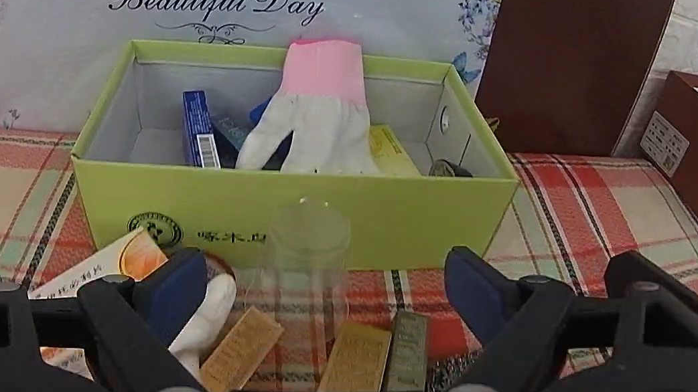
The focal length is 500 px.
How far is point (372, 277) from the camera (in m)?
0.340
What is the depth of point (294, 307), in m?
0.294
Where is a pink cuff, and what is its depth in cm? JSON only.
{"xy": [322, 69], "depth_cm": 38.3}
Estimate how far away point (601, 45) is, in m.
0.439
